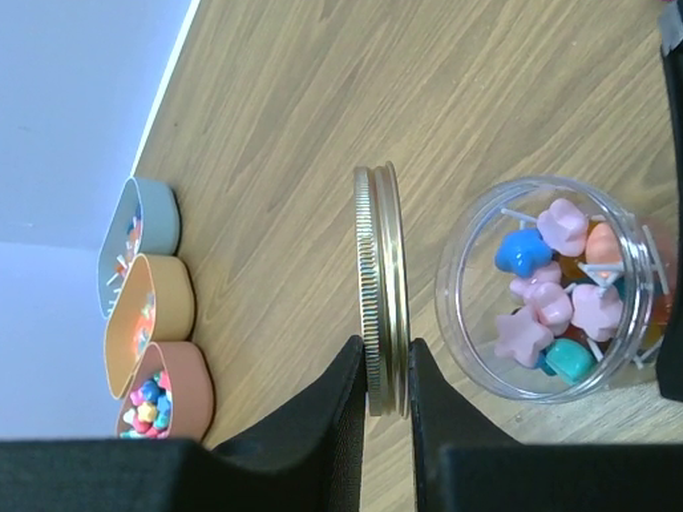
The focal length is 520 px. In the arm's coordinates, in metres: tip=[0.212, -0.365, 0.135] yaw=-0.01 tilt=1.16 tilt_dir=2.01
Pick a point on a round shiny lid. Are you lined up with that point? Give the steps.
Round shiny lid: pixel (382, 265)
Spot straight below the gripper: (505, 345)
Error right in the picture ~ 0.012 m (measured parallel to the ground, though from here the point appears left of the landing spot)
Error up in the picture ~ 0.022 m
Picture right, in the arm's axes = (cos(yaw), sin(yaw)) = (cos(-0.01), sin(-0.01)) = (1.000, -0.010)
Picture up, in the arm's axes = (-sin(yaw), cos(yaw)) = (0.010, 1.000)
Move = error right * picture right + error up * picture up = 0.012 * (1.000, -0.010) + 0.022 * (0.010, 1.000) = (0.012, 0.022) m
Target = tip + move = (0.212, -0.365) + (0.012, 0.022) = (0.224, -0.343) m
Distance to move = sqrt(0.012**2 + 0.022**2) = 0.025 m
Lined up (within 0.02 m)? 0.025 >= 0.02, so no
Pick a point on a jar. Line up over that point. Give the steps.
Jar: pixel (473, 291)
Spot straight below the gripper: (505, 345)
Error right in the picture ~ -0.063 m
Error up in the picture ~ 0.027 m
Picture right, in the arm's axes = (cos(yaw), sin(yaw)) = (cos(-0.01), sin(-0.01)) = (1.000, -0.010)
Picture up, in the arm's axes = (-sin(yaw), cos(yaw)) = (0.010, 1.000)
Move = error right * picture right + error up * picture up = -0.063 * (1.000, -0.010) + 0.027 * (0.010, 1.000) = (-0.063, 0.028) m
Target = tip + move = (0.212, -0.365) + (-0.063, 0.028) = (0.149, -0.337) m
Distance to move = sqrt((-0.063)**2 + 0.028**2) = 0.069 m
Lined up to begin with (within 0.02 m)? 0.069 >= 0.02, so no
